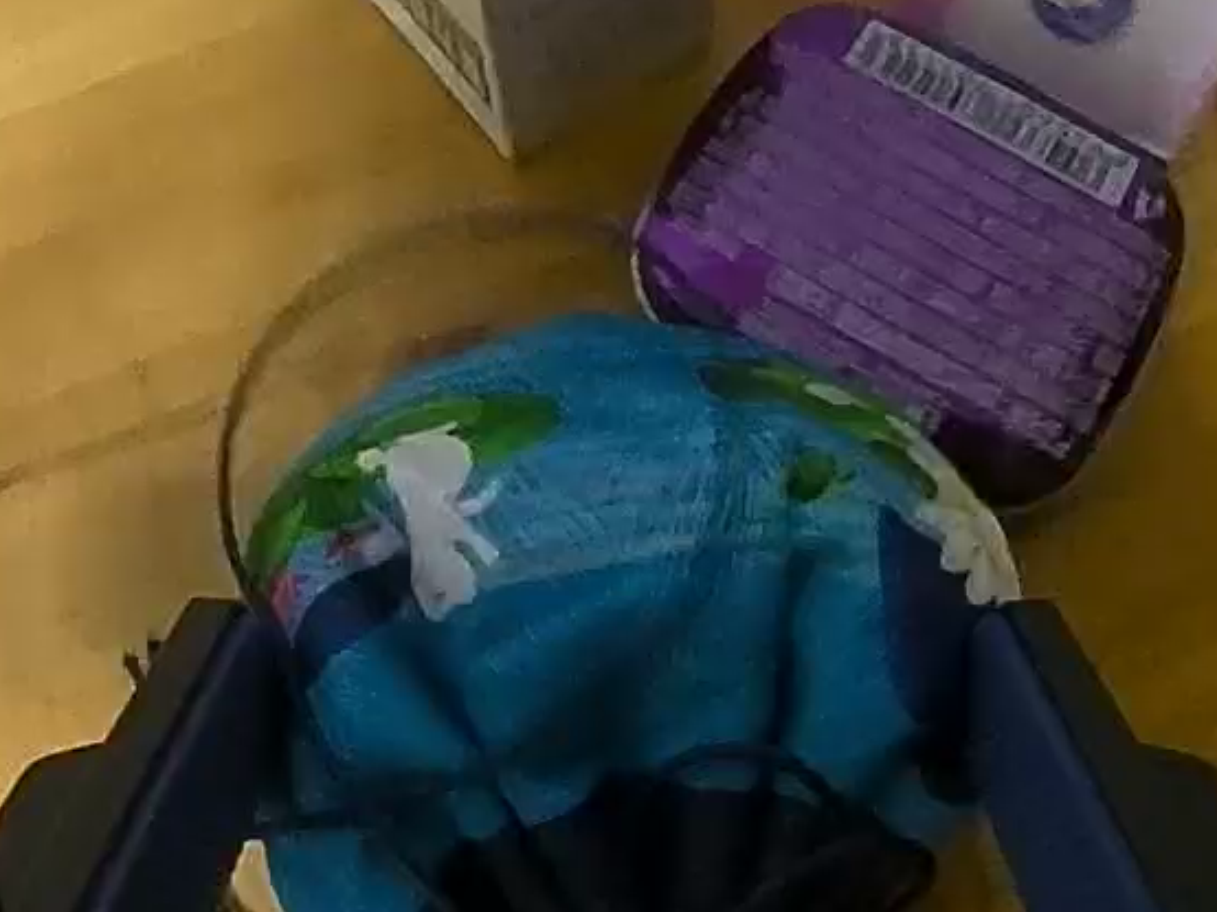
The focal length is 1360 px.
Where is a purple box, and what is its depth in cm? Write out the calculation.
Pixel: (866, 205)
Endpoints: (697, 119), (1139, 367)
Apparent size = √((1139 − 697)² + (367 − 119)²) = 507 px
Real size ≈ 5.4 cm
Distance = focal length × real size ÷ apparent size = 1360 × 5.4 ÷ 507 = 14.5 cm
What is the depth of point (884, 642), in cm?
10.8
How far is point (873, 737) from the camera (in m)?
0.108
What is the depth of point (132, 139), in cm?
17.1
